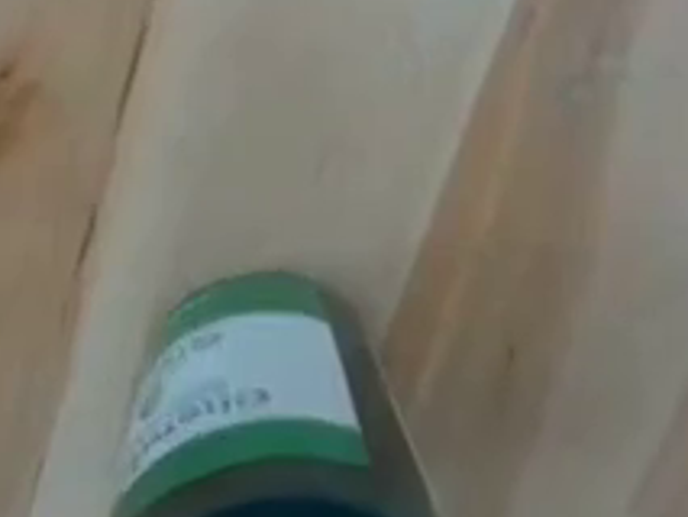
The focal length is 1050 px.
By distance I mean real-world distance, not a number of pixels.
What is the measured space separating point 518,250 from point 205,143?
0.048 m

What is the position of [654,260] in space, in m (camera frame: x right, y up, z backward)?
(0.044, -0.001, -0.160)

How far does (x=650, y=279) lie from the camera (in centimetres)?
16.1

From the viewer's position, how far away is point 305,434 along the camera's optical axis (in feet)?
0.313

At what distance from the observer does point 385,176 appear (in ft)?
0.502

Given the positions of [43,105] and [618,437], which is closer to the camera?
[43,105]

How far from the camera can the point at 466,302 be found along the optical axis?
0.520 feet

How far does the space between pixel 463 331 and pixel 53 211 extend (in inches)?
2.48

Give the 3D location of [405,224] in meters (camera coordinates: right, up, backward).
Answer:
(0.008, 0.005, -0.155)

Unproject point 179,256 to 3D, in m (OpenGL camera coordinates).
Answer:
(-0.024, 0.000, -0.152)

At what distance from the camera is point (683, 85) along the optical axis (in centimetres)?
15.4

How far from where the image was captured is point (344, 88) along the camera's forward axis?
14.9cm

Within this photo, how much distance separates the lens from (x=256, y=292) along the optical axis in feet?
0.476

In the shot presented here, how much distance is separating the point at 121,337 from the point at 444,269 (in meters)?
0.049

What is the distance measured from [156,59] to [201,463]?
0.072 metres

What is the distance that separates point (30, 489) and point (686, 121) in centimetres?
11.1

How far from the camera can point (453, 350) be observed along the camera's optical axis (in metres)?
0.160

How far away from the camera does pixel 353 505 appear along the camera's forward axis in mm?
84

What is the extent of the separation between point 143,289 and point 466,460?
5.7 cm
